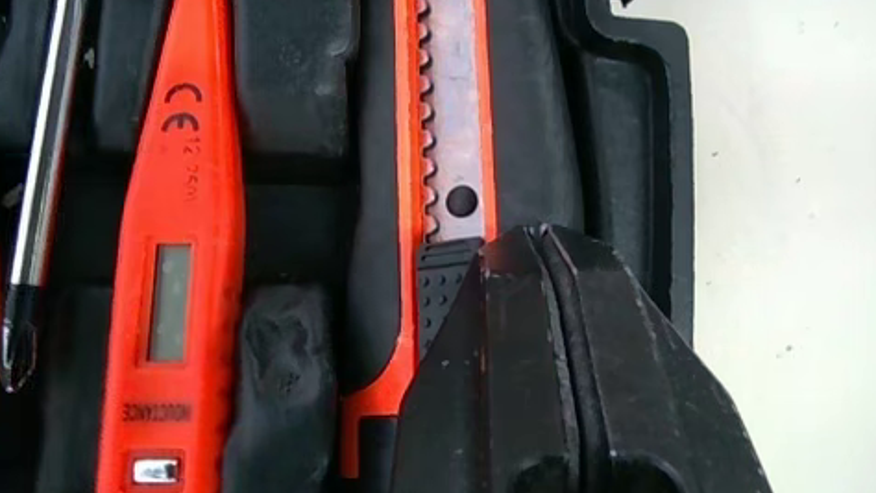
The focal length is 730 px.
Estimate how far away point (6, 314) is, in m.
0.10
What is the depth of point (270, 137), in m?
0.11
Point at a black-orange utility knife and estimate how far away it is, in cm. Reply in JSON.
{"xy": [453, 8], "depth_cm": 12.3}
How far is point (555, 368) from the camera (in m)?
0.07
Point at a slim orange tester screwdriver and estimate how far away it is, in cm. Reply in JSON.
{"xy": [165, 324], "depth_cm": 10.1}
